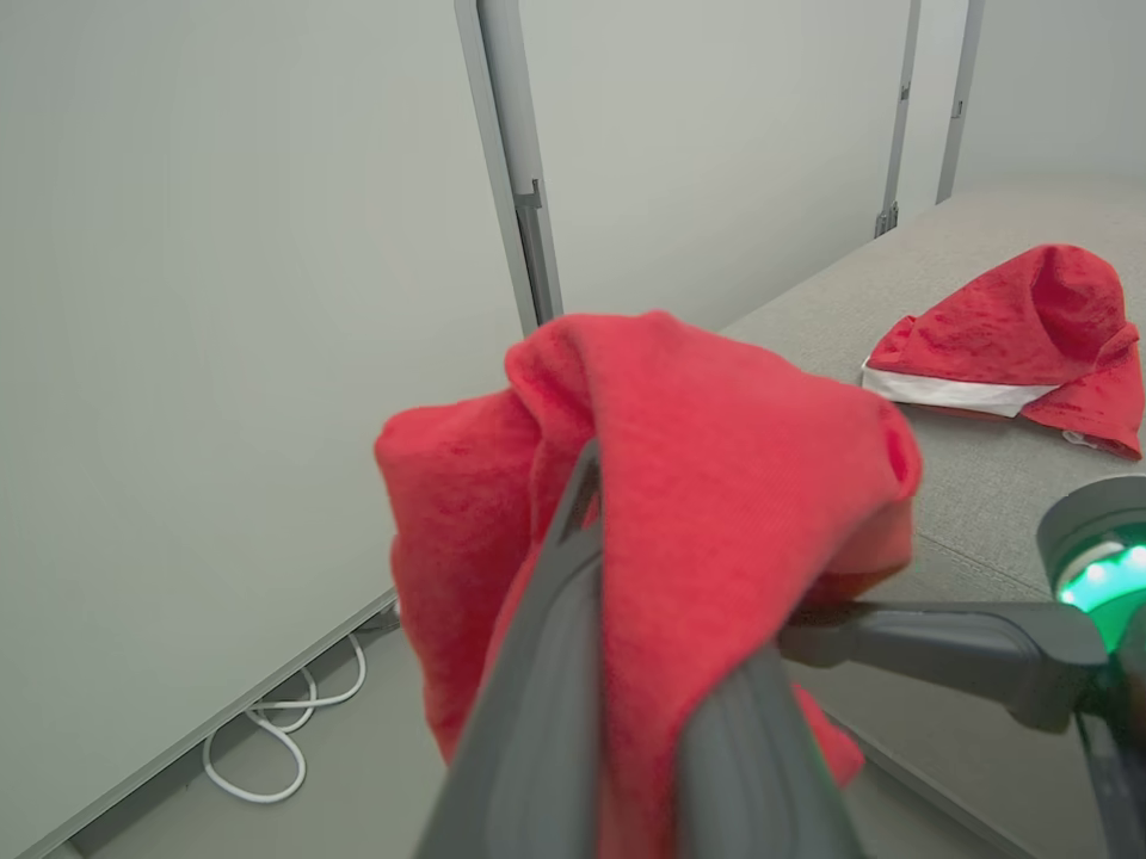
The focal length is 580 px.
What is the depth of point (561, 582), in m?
0.070
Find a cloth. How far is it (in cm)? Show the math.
Pixel: (1022, 347)
Opposite edges: (1001, 417), (1043, 244)
Apparent size = sqrt((1043 - 1001)^2 + (417 - 244)^2) = 178 px
Physical size ≈ 12.4 cm
Distance = focal length * physical size / apparent size = 580 * 12.4 / 178 = 40.4 cm
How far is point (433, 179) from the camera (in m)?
0.601
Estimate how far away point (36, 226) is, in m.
0.388
